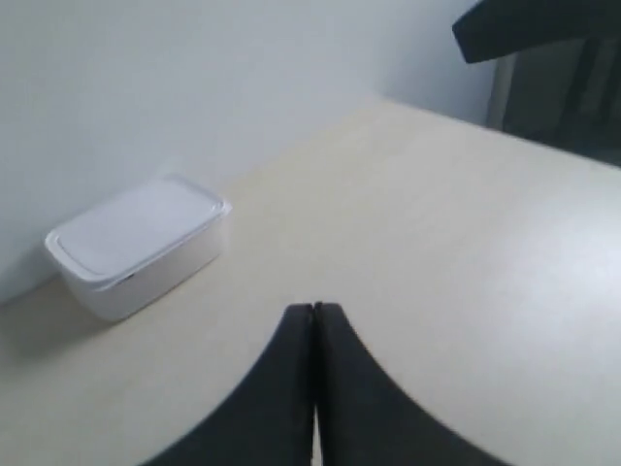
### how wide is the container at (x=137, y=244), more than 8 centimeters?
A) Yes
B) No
A

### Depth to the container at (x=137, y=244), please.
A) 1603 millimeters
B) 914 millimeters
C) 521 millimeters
C

